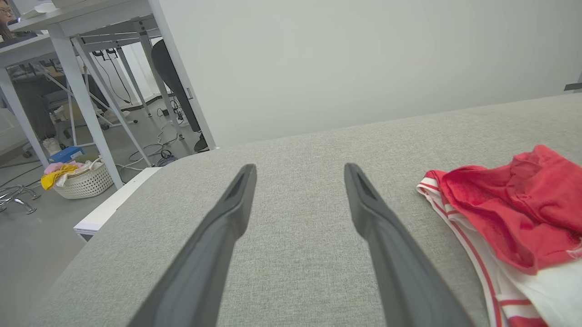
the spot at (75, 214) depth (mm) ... 1086
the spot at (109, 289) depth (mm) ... 240
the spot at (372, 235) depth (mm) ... 76
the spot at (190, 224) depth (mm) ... 302
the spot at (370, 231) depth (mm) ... 78
